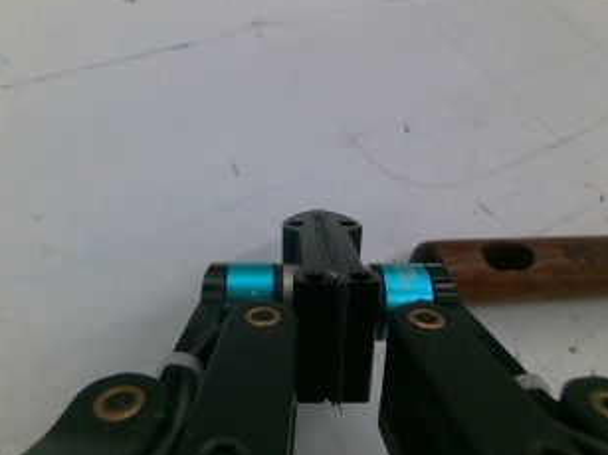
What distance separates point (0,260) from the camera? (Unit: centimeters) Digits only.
10.5
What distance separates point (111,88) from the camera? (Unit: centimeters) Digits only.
14.5
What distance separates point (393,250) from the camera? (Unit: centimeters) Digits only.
12.8
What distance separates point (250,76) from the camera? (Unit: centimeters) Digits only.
15.9
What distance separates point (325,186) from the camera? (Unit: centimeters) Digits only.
13.7
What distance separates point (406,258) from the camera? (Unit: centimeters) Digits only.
12.7
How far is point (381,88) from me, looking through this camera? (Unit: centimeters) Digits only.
16.7
